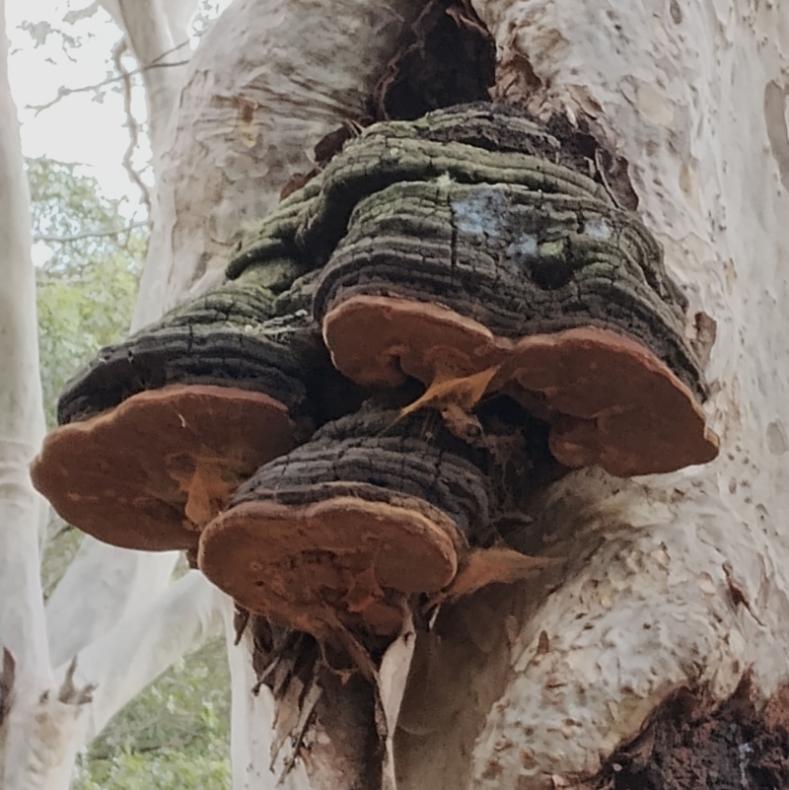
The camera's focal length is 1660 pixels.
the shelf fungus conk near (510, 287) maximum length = 27.2 centimetres
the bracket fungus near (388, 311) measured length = 37.1 centimetres
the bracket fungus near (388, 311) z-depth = 89.4 centimetres
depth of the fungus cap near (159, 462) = 99.8 centimetres
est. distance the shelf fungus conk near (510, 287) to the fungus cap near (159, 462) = 24.0 centimetres
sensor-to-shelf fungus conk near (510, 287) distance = 92.8 centimetres
